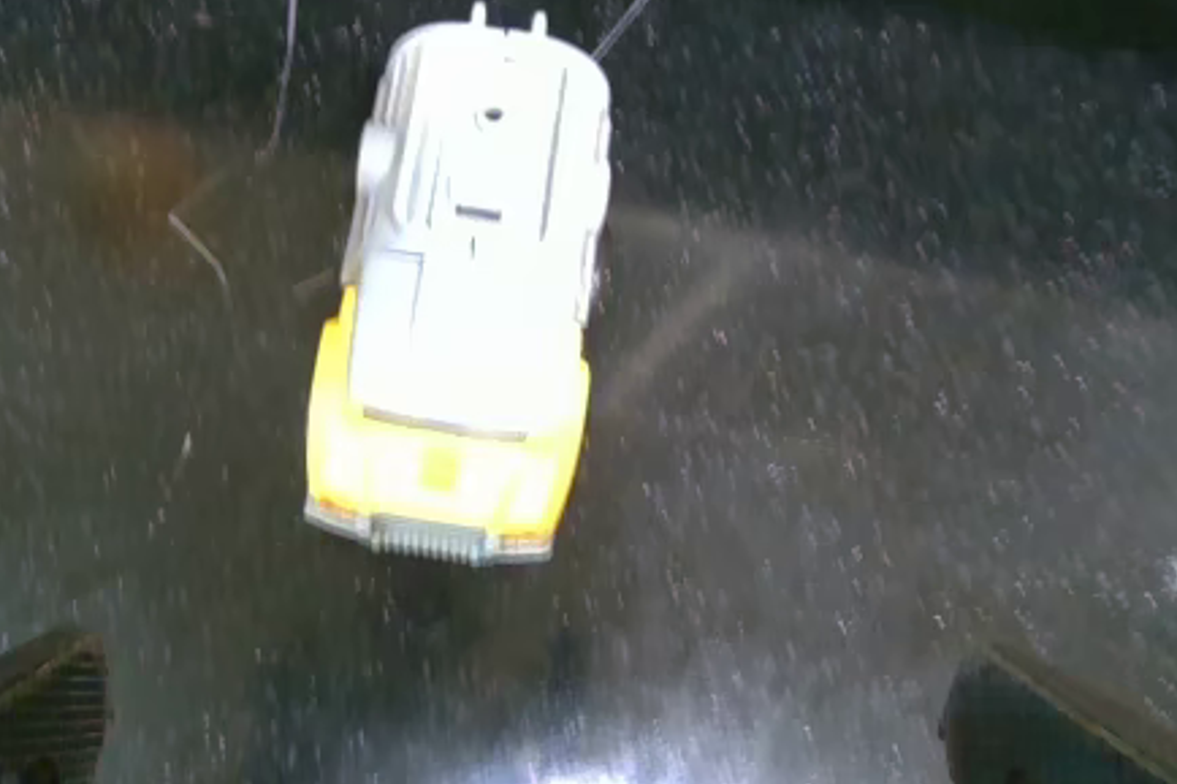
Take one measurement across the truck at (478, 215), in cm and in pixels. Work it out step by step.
Actual span: about 10.6 cm
Edges: (425, 554), (508, 29)
Apparent span = sqrt((508 - 425)^2 + (554 - 29)^2) = 532 px
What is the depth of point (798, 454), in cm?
22.9
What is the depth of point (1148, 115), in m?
0.259
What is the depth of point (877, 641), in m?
0.220
